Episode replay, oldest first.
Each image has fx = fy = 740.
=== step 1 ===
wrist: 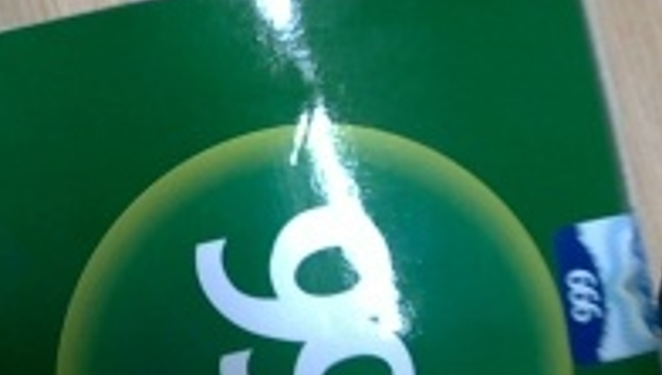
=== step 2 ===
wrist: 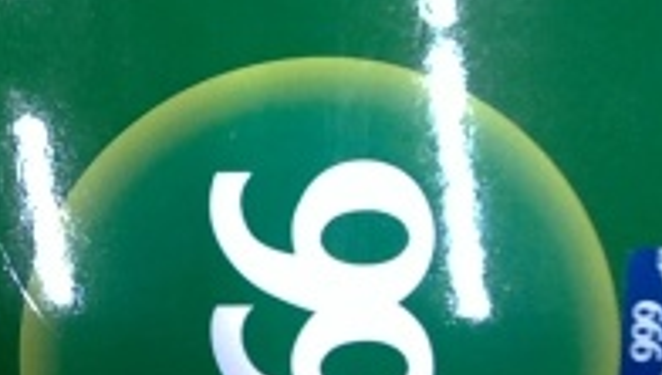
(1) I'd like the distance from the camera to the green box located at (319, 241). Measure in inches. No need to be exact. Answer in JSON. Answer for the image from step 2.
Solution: {"answer_in": 3}
